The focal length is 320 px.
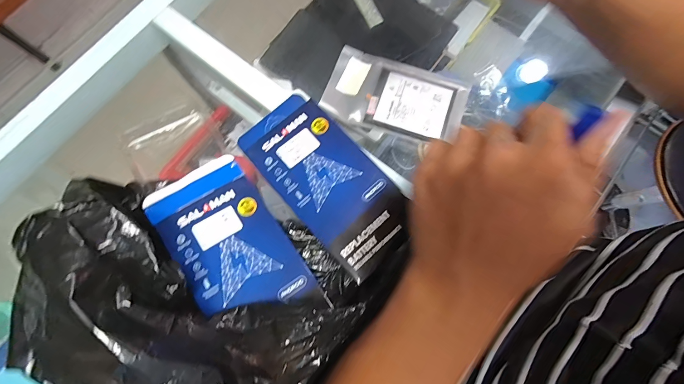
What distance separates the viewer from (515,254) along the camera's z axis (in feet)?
0.516

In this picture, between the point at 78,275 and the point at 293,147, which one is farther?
the point at 293,147

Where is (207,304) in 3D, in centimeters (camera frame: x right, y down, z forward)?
(-10.6, 8.8, 24.9)

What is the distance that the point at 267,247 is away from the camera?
26.8 cm

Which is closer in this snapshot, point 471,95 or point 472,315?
point 472,315

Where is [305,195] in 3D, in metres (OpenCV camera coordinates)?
(-0.033, 0.003, 0.285)

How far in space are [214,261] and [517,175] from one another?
225 mm

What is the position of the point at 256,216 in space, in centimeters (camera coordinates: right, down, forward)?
(-7.4, 2.2, 27.6)

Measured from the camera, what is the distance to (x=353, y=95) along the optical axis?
0.321 metres

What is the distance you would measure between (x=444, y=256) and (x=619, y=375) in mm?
126

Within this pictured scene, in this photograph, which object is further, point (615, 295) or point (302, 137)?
point (302, 137)

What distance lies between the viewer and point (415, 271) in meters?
0.180

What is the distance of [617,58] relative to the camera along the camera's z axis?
27.3 centimetres

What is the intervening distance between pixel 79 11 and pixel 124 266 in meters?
1.867

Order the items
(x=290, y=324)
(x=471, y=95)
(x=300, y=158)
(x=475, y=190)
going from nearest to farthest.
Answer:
(x=475, y=190) < (x=290, y=324) < (x=300, y=158) < (x=471, y=95)

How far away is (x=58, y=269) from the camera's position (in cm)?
17.3

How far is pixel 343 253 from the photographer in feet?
0.896

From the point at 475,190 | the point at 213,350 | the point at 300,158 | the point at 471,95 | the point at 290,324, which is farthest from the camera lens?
the point at 471,95

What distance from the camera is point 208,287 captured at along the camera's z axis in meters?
0.252

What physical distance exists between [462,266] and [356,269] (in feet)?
0.392

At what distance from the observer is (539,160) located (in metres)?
0.145

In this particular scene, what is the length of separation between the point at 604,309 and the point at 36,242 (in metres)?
0.350
